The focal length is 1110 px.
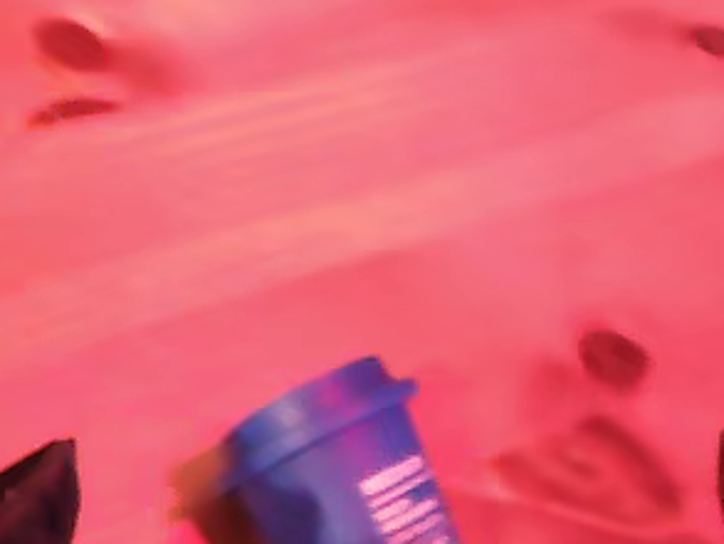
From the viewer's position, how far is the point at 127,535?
7.27 inches

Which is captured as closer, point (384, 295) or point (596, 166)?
point (384, 295)

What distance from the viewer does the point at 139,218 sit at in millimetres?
215

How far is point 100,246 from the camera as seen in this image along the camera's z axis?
0.687ft

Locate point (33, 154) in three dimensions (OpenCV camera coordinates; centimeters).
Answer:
(-6.4, -2.3, 21.5)

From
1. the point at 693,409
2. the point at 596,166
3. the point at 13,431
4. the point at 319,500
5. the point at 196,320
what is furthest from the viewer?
the point at 596,166

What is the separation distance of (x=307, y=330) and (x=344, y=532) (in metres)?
0.055

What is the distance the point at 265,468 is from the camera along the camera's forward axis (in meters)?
0.168

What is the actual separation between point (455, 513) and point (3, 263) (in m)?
0.094

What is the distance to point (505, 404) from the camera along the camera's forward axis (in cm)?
21.8

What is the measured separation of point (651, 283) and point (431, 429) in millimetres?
66

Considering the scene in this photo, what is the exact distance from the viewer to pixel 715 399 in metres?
0.234

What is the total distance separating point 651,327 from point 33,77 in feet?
0.455

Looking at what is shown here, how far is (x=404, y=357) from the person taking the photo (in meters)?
0.217

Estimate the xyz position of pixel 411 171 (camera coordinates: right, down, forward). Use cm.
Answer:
(1.1, -2.2, 24.1)

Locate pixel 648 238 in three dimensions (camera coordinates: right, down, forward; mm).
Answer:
(64, -8, 251)

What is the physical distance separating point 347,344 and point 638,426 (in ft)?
0.201

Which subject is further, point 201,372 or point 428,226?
point 428,226

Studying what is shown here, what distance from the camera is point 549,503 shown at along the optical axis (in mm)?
211

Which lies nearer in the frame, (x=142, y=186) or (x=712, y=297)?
(x=142, y=186)

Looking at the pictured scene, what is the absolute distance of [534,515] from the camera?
0.684 feet

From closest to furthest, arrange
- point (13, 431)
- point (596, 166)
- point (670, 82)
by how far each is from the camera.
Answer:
1. point (13, 431)
2. point (596, 166)
3. point (670, 82)
